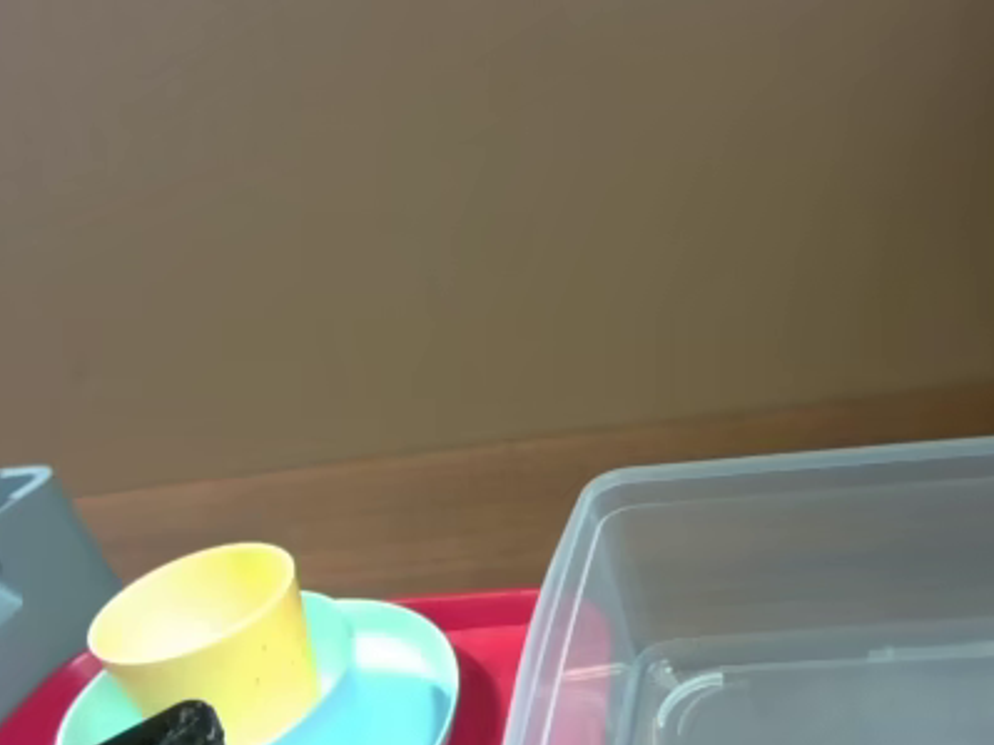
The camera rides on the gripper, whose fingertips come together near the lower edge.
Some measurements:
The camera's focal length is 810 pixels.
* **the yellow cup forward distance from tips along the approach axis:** 0.202 m.
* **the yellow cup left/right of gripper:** Left.
